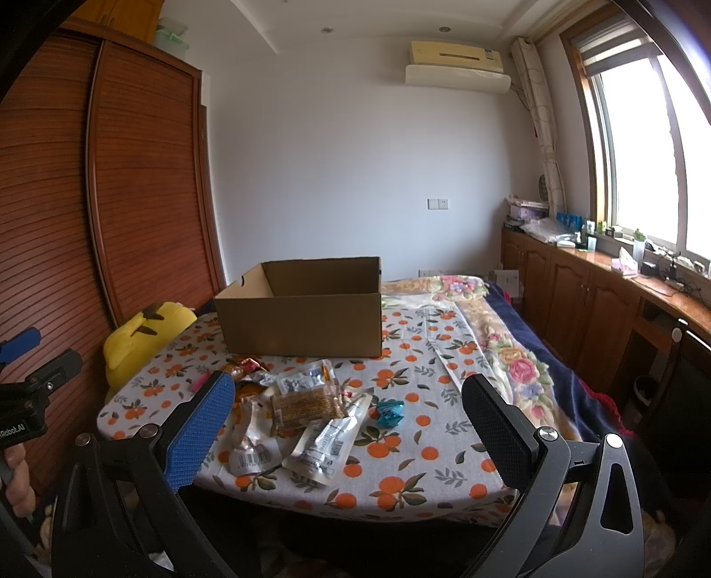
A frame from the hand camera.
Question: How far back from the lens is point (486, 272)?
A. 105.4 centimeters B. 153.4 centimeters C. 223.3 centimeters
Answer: C

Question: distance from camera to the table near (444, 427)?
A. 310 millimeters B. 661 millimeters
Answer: A

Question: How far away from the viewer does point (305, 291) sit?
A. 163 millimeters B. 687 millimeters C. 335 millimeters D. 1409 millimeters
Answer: B

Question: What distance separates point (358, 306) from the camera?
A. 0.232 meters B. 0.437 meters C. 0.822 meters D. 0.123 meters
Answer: B

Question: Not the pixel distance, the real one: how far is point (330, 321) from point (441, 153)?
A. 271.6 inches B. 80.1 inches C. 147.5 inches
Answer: B

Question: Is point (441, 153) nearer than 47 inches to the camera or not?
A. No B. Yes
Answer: A

